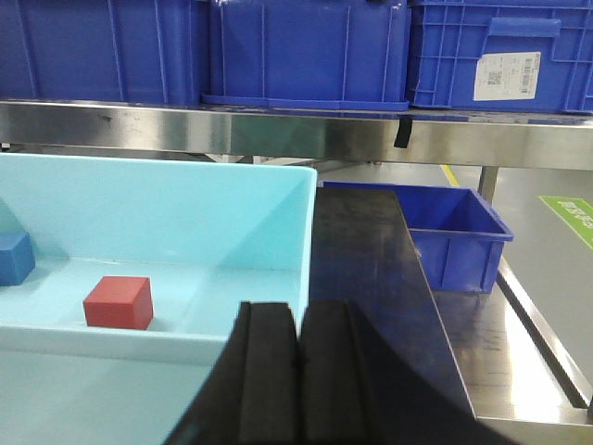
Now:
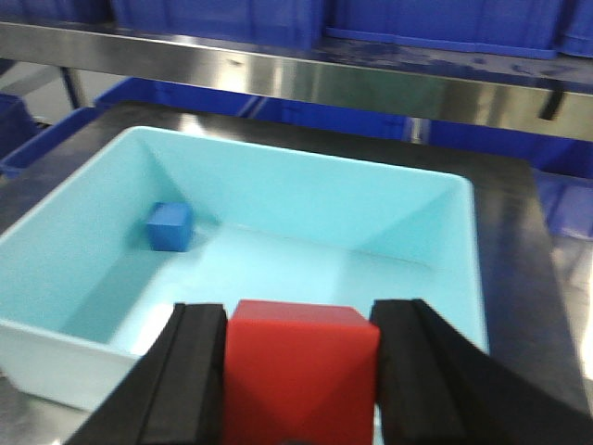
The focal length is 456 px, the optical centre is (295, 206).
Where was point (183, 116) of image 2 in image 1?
hidden
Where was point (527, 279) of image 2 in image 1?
[395, 276]
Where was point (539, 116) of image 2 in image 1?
[394, 145]
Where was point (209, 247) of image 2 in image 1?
[51, 278]
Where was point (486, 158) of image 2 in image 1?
[359, 192]
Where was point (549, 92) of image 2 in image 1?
[398, 121]
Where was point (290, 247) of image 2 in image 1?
[148, 270]
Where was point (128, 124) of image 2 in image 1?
out of view
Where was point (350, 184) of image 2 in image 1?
[204, 190]
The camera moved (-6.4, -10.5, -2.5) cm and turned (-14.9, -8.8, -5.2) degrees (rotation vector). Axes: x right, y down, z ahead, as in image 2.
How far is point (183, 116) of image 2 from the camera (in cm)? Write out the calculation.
In image 1: hidden, so can't triangulate
Estimated depth ≈ 70.6 cm
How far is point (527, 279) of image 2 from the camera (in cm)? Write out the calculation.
In image 1: (395, 276)
Lens distortion: small
Without the rotation = (395, 276) rotated by (14.9, 8.8, 5.2) degrees = (469, 170)
Disparity in y = 170 − 279 = -109 px
Pixels from centre = 170 − 206 = -36 px
Depth = (focal length × move down − pixels from centre × move ahead) ÷ disparity = (456 × (-10.5) − (-36) × (-2.5)) ÷ (-109) = (-4788 − 90) ÷ (-109) = -4878 ÷ (-109) = 44.8 cm
